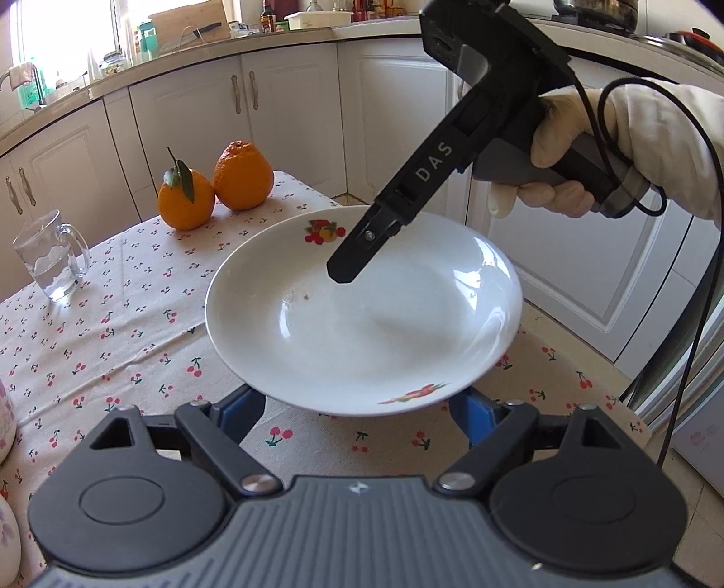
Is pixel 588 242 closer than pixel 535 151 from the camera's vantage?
No

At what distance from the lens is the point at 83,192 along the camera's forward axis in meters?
0.77

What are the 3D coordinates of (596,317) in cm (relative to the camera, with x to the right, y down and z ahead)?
(61.5, 3.4, 71.6)

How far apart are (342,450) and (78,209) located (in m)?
1.16

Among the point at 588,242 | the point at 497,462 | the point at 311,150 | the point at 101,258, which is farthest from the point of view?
the point at 311,150

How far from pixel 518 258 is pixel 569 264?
0.534 ft

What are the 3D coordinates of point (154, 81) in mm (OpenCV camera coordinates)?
(-631, -690, 731)

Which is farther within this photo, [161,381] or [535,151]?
[161,381]

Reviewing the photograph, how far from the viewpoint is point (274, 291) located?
0.672ft

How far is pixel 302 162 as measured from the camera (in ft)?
4.05

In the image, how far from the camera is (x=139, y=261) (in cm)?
35.2

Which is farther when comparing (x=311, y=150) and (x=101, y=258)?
(x=311, y=150)

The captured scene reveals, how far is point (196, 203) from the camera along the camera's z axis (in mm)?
368

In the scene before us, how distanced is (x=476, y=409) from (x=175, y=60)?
1141 millimetres

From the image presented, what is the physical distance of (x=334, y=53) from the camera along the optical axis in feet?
3.32

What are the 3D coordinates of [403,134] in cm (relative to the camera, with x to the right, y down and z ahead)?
(14.6, -55.1, 99.4)

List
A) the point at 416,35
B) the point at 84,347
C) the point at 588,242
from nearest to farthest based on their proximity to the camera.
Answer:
the point at 84,347, the point at 588,242, the point at 416,35

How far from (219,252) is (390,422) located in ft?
0.88

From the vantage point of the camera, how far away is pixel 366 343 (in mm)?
175

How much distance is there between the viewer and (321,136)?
121.6 cm

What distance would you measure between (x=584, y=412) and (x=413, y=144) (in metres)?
1.05

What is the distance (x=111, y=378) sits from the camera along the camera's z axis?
8.80 inches

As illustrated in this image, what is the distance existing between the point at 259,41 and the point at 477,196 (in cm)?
86.1
